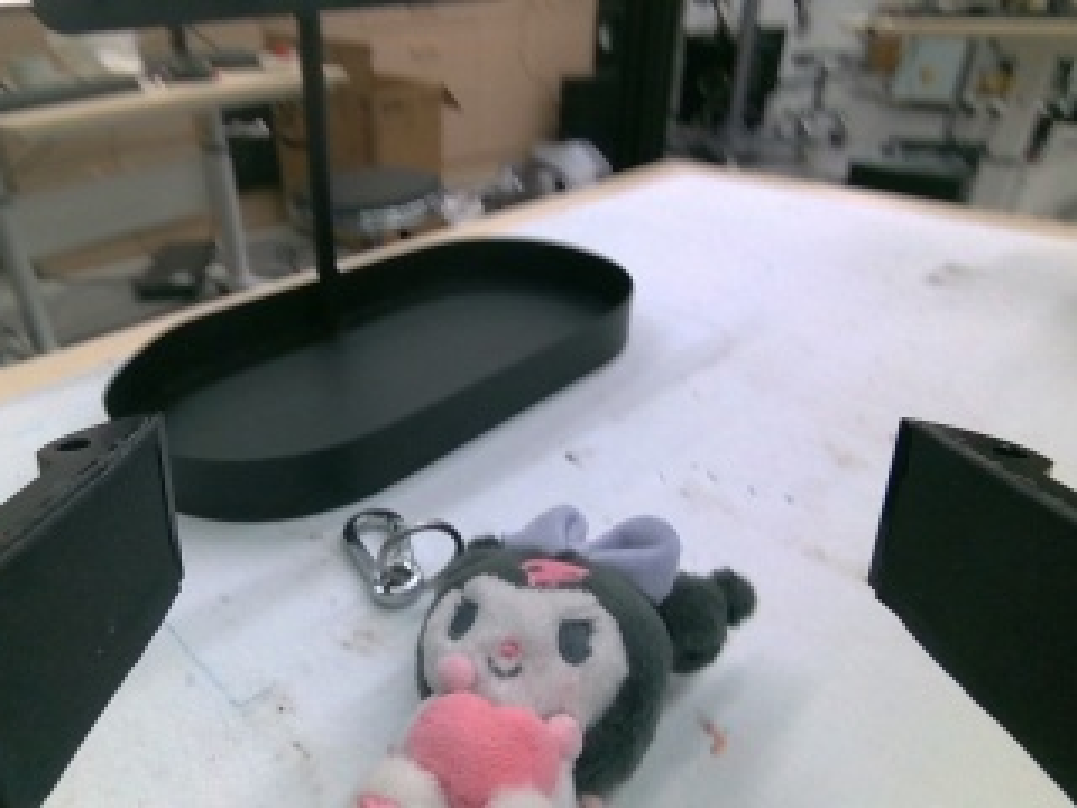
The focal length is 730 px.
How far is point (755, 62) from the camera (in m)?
3.78
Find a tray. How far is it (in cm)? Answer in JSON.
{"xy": [314, 392], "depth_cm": 37.1}
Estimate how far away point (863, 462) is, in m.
0.31
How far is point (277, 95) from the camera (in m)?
1.57
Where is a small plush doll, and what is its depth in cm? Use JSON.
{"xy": [567, 617], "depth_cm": 17.2}
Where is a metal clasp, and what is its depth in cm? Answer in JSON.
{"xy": [395, 574], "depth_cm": 25.5}
